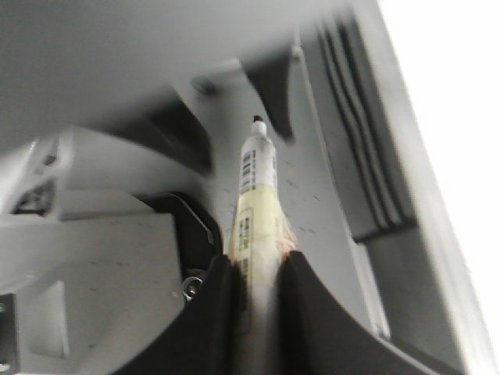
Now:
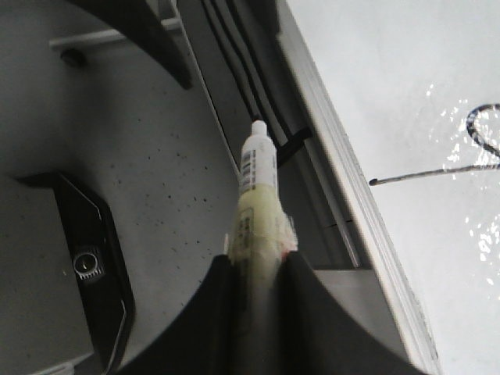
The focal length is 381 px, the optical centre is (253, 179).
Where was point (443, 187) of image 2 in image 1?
out of view
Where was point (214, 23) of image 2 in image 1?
[332, 76]
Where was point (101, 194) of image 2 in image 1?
[214, 215]
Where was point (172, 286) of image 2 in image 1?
hidden
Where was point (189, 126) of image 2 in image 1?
[303, 154]
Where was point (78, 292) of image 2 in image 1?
hidden
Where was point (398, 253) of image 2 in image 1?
out of view
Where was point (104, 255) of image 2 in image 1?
hidden
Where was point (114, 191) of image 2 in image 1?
[226, 213]
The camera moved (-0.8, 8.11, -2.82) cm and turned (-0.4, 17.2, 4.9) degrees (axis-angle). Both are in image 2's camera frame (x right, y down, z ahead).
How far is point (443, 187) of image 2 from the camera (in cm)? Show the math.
Match in image 1: out of view, so can't triangulate
Depth ~ 26.4 cm
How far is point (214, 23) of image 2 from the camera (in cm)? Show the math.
Match in image 1: (332, 76)
Lens distortion: small
Corrected for the turn = (332, 76) rotated by (0.4, -17.2, -4.9) degrees = (207, 73)
Parallax in y = 73 - 23 = 50 px
Pixels from centre = 73 - 179 = -106 px
Depth = (focal length * move down - pixels from centre * move ahead) / parallax = (381 * 8.11 - (-106) * (-2.82)) / 50 = (3089.91 - 298.92) / 50 = 2790.99 / 50 = 55.8 cm
